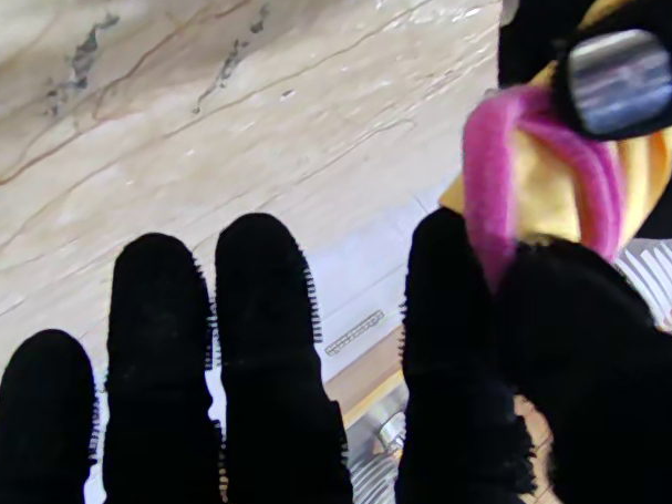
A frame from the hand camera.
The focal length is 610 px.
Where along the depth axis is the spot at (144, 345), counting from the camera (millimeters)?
About 98 mm from the camera.
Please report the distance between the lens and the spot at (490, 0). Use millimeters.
Depth: 291 mm.
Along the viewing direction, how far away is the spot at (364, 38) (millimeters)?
It's 237 mm away.
